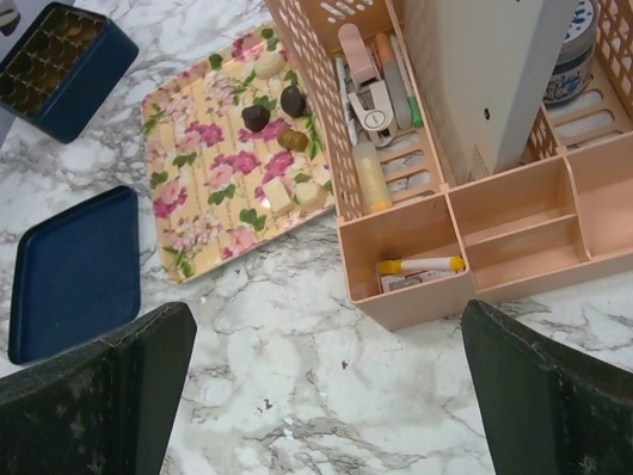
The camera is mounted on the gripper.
Operator: From the camera, how far is the surface at (339, 145)? Use metres.
Robot: 0.426
Operator: What distance separates the surface at (283, 260) from the camera? Use metres.
Robot: 0.464
Operator: ok so the surface at (309, 306) and the surface at (140, 123), which one is further away from the camera in this shot
Robot: surface at (140, 123)
Operator: Please tell me the depth of the surface at (121, 302) as seen from the camera. Use metres.
Robot: 0.528
Operator: Estimate the camera's range to the surface at (378, 254). Use metres.
Robot: 0.396
Operator: does the surface at (56, 82) sit further than 1.4 m away from the lens
Robot: No
